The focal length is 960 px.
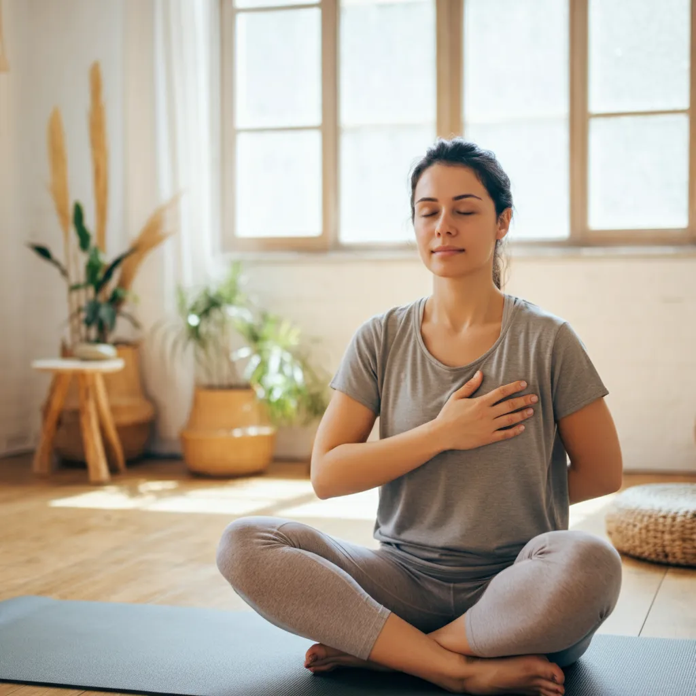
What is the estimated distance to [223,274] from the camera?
4.24 meters

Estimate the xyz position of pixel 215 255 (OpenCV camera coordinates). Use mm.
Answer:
(-594, -414, 4301)

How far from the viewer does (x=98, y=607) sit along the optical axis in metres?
2.02

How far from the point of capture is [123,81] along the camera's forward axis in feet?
13.7

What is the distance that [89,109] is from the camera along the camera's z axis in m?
4.37

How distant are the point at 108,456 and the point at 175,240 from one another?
0.96 m

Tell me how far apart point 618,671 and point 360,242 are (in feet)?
9.36

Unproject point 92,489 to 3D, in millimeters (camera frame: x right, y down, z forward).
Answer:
(-953, 525, 3564)

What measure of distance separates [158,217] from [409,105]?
46.4 inches

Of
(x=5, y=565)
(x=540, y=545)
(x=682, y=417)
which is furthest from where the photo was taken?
(x=682, y=417)

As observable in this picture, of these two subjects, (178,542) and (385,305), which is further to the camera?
(385,305)

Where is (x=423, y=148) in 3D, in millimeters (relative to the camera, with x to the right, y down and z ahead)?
(327, -869, 4172)

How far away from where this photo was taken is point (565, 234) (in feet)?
13.1

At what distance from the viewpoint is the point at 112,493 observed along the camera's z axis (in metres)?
3.47

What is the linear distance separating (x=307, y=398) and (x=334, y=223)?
0.81 meters

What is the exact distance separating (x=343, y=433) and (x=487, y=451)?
0.81 feet

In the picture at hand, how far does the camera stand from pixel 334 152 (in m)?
4.21

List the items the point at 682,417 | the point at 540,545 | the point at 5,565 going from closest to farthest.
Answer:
the point at 540,545 → the point at 5,565 → the point at 682,417

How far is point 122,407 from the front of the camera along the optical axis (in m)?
4.02

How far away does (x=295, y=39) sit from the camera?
13.9ft

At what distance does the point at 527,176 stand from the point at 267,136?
1.18 m
